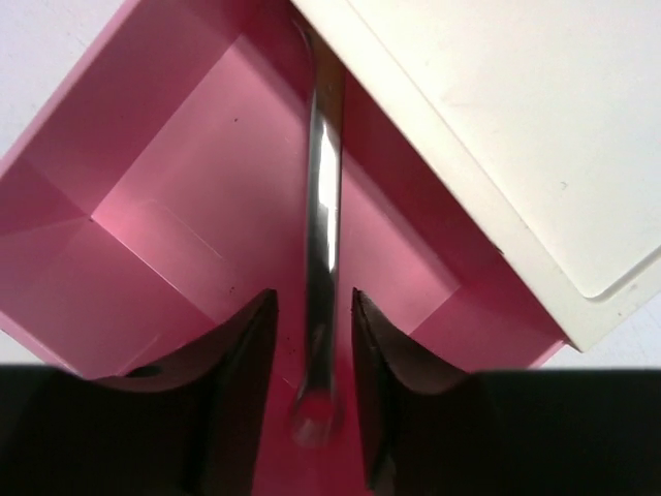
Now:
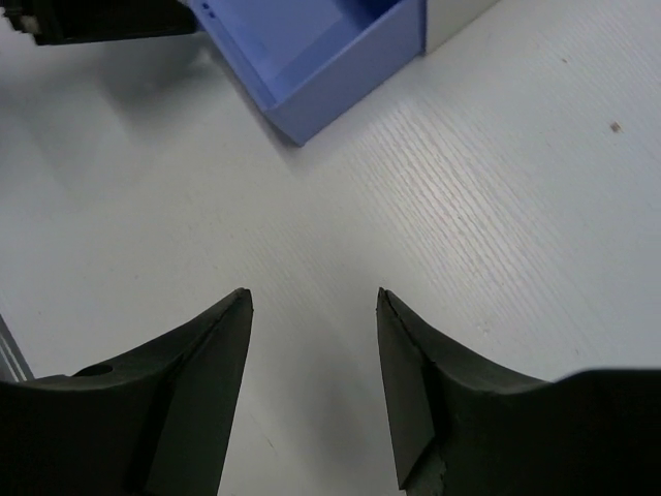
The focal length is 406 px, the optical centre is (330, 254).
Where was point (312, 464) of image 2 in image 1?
out of view
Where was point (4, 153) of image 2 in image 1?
out of view
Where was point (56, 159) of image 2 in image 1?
out of view
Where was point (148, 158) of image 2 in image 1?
hidden
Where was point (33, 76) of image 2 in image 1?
out of view
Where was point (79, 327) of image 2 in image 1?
out of view
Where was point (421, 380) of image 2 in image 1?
on the gripper
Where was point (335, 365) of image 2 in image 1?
out of view
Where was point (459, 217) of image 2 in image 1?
hidden
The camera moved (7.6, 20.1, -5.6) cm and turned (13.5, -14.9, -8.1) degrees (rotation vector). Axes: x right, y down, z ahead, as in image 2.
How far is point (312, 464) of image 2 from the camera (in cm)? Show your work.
Same point in image 1: out of view, so can't triangulate
Estimated depth ≈ 29.5 cm
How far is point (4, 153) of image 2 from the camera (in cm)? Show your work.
Same point in image 1: out of view, so can't triangulate
Estimated depth ≈ 36.4 cm
